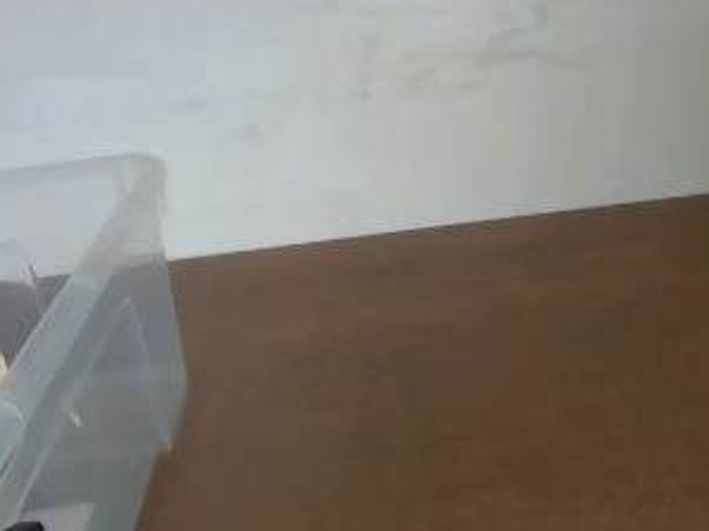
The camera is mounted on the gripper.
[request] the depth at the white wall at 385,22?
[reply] 56.2 centimeters, roughly.
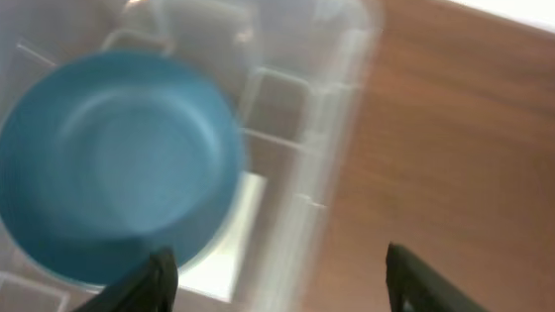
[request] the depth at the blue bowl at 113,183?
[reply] 30.4 centimeters, roughly.
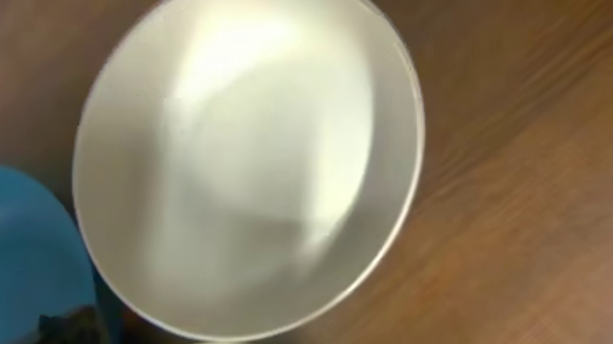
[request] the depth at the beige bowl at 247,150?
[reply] 34.7 centimeters, roughly.
